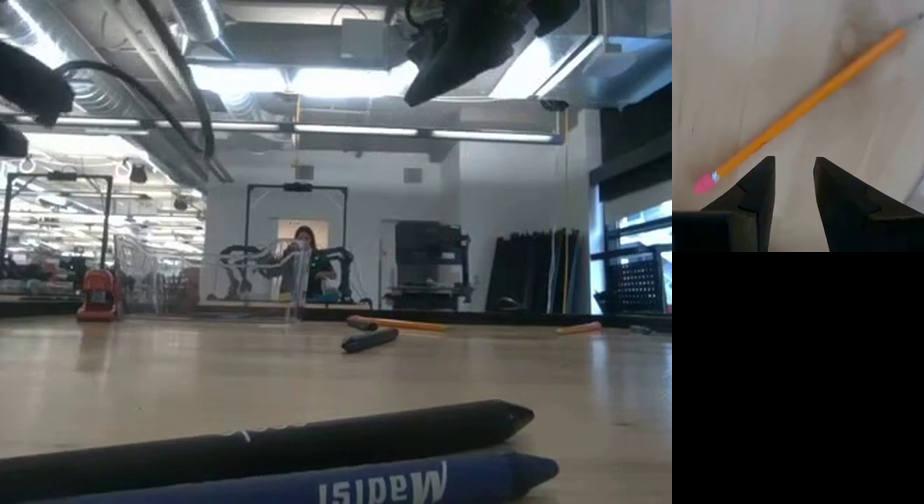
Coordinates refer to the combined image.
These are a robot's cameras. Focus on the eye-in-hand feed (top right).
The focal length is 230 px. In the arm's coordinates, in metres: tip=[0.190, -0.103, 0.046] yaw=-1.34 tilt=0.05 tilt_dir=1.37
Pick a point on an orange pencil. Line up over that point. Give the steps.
Orange pencil: pixel (808, 105)
Going straight down, the gripper lands at: (792, 129)
Error right in the picture ≈ 0.010 m
Error up in the picture ≈ 0.018 m
Picture right, in the arm's axes = (cos(yaw), sin(yaw)) = (cos(-1.34), sin(-1.34)) = (0.229, -0.973)
Picture up, in the arm's axes = (-sin(yaw), cos(yaw)) = (0.973, 0.229)
Move = error right × picture right + error up × picture up = 0.010 × (0.229, -0.973) + 0.018 × (0.973, 0.229) = (0.020, -0.006) m
Goal = tip + move = (0.190, -0.103) + (0.020, -0.006) = (0.210, -0.109) m
Distance to move = √(0.020² + (-0.006)²) = 0.021 m
Lined up already (within 0.02 m)? 0.021 ≥ 0.02, so no
